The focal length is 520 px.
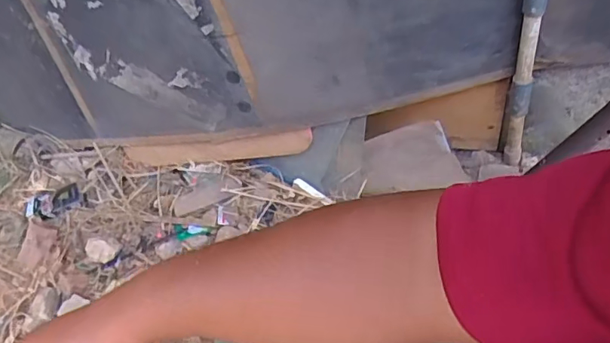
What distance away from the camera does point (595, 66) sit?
0.923 m

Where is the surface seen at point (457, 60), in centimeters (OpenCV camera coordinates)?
(27.5, -20.0, 91.1)

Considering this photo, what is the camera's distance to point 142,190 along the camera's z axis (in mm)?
1111

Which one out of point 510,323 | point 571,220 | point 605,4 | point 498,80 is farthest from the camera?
point 498,80

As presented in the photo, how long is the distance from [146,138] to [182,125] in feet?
0.394

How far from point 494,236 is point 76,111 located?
110.0 cm

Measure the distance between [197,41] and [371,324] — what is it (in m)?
0.704

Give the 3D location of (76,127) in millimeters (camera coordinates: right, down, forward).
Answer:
(-521, -102, 1219)

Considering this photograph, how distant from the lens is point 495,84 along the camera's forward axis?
38.14 inches

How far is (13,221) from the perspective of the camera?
3.683 feet

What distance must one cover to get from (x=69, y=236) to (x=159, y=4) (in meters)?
0.503

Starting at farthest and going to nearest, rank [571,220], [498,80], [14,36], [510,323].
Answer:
[14,36]
[498,80]
[510,323]
[571,220]

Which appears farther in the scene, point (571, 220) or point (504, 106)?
point (504, 106)

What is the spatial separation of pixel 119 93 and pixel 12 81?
29.8 centimetres

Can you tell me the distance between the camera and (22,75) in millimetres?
1178

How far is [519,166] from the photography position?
1056mm

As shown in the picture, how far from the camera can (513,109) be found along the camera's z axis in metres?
0.985

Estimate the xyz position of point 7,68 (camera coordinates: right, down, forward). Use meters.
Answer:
(-0.655, -0.227, 1.184)

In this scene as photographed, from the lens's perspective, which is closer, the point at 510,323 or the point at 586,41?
the point at 510,323

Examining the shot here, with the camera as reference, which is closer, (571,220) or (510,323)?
(571,220)

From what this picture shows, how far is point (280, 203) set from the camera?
1047 mm

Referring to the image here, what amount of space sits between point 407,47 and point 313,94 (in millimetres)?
189

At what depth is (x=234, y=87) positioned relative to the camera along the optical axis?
96.3 centimetres
